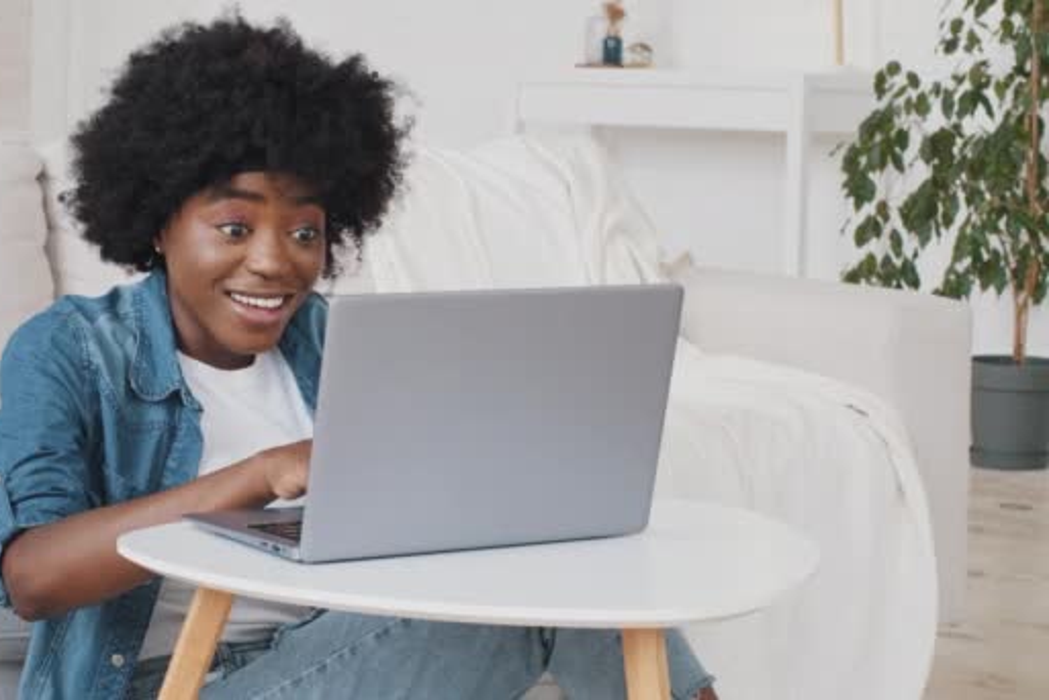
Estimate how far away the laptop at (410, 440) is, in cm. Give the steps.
Edges: (194, 518), (651, 502)
True size ≈ 31.4 cm
Size in the image = √((651 - 194)² + (518 - 502)²) = 457 px
Focal length ≈ 2080 px
Distance = focal length · true size / size in the image = 2080 · 31.4 / 457 = 142.9 cm
